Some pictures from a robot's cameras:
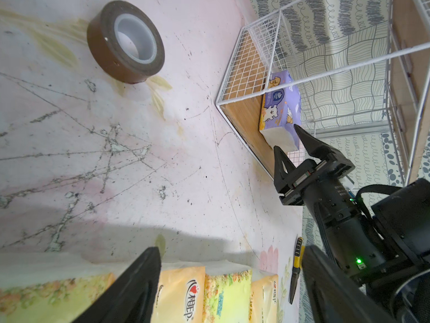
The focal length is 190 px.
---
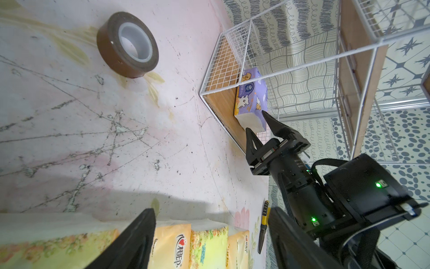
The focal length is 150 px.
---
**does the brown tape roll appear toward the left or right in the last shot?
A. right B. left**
B.

